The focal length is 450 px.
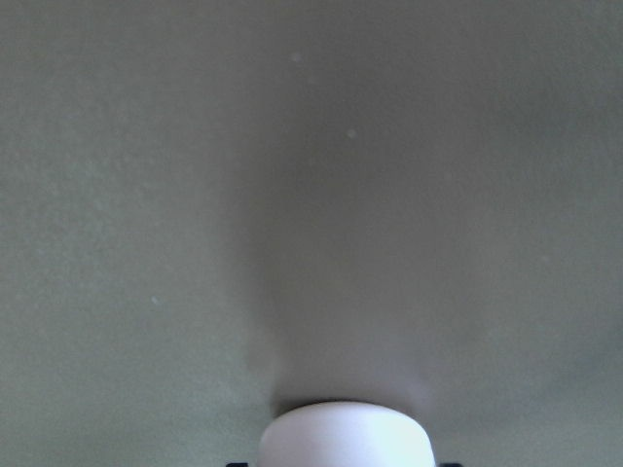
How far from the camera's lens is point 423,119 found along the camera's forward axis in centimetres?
7.2

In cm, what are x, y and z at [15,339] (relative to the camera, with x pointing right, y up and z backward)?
(-8.2, -2.9, -12.5)

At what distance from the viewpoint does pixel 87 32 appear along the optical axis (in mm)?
63

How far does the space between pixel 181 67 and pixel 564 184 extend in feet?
0.220

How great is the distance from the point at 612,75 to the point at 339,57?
0.131 feet

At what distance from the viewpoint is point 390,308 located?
0.109 metres

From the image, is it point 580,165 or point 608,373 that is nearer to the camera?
point 580,165

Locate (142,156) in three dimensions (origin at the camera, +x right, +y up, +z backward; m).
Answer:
(-0.029, 0.014, -0.078)

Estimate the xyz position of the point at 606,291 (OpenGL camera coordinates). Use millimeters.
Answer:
(67, -12, -102)

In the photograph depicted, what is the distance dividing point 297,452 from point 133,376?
5.5 cm

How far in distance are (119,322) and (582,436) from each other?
16.3 cm

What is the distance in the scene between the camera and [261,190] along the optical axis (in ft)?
0.273

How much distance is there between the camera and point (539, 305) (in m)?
0.107

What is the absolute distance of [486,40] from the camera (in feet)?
0.205

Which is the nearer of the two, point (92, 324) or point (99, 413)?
point (92, 324)

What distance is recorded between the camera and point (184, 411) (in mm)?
157

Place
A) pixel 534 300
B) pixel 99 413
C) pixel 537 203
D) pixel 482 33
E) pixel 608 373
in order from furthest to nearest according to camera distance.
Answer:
pixel 99 413, pixel 608 373, pixel 534 300, pixel 537 203, pixel 482 33

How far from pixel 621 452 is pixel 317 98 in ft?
0.627

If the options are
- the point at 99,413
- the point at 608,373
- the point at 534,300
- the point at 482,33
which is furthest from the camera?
the point at 99,413

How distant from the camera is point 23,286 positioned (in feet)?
0.351

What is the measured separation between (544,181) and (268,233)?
0.171 ft

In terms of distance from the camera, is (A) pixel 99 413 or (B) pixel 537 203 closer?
(B) pixel 537 203

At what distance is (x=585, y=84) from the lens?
67 millimetres
